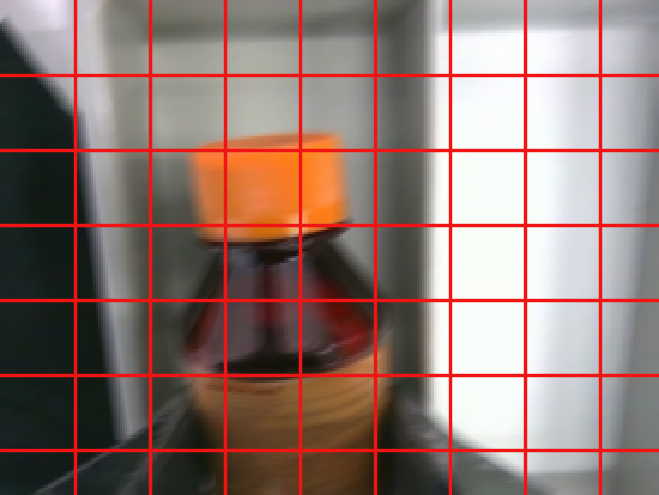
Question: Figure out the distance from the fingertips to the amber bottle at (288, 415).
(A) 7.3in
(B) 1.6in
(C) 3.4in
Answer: (B)

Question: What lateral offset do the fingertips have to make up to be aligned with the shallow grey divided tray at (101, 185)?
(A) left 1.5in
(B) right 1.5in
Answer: (A)

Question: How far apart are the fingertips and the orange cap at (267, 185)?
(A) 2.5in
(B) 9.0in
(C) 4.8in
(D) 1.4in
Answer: (A)

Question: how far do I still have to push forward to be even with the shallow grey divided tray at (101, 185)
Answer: 0.7in

